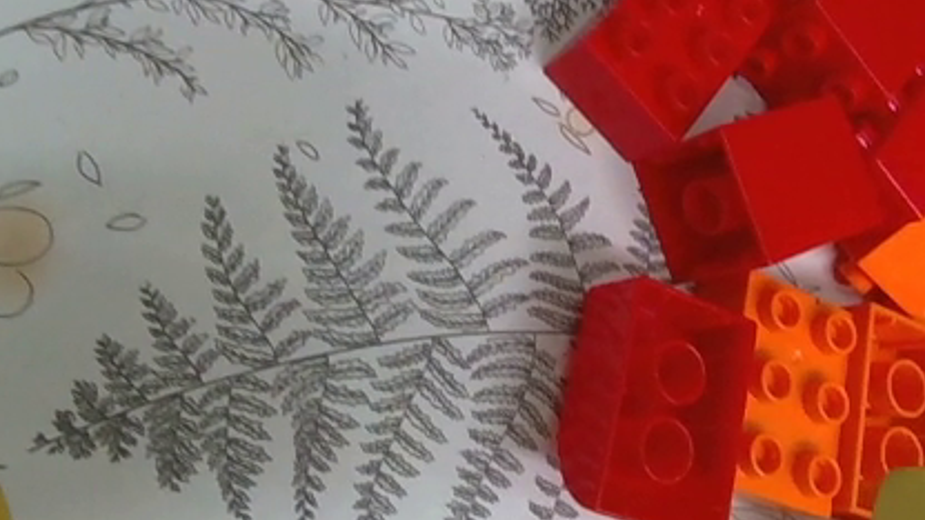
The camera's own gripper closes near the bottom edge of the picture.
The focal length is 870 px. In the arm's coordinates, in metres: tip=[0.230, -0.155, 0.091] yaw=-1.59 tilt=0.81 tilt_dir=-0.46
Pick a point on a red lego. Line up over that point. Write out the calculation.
Red lego: at (659, 396)
Going straight down, the gripper lands at: (269, 480)
Gap right in the image ~ 0.074 m
Gap up in the image ~ 0.015 m
Image right, in the arm's axes = (cos(yaw), sin(yaw)) = (cos(-1.59), sin(-1.59)) = (-0.019, -1.000)
Image up, in the arm's axes = (-sin(yaw), cos(yaw)) = (1.000, -0.019)
Move = gap right * image right + gap up * image up = 0.074 * (-0.019, -1.000) + 0.015 * (1.000, -0.019) = (0.014, -0.074) m
Goal = tip + move = (0.230, -0.155) + (0.014, -0.074) = (0.244, -0.229) m
Length of the move = sqrt(0.014**2 + (-0.074)**2) = 0.075 m
Lined up before moving (within 0.02 m)? 0.075 >= 0.02, so no
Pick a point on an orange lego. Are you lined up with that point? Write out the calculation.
Orange lego: at (841, 407)
Going straight down, the gripper lands at: (269, 480)
Gap right in the image ~ 0.122 m
Gap up in the image ~ 0.012 m
Image right, in the arm's axes = (cos(yaw), sin(yaw)) = (cos(-1.59), sin(-1.59)) = (-0.019, -1.000)
Image up, in the arm's axes = (-sin(yaw), cos(yaw)) = (1.000, -0.019)
Move = gap right * image right + gap up * image up = 0.122 * (-0.019, -1.000) + 0.012 * (1.000, -0.019) = (0.010, -0.122) m
Goal = tip + move = (0.230, -0.155) + (0.010, -0.122) = (0.240, -0.277) m
Length of the move = sqrt(0.010**2 + (-0.122)**2) = 0.122 m
Lined up (within 0.02 m)? 0.122 >= 0.02, so no
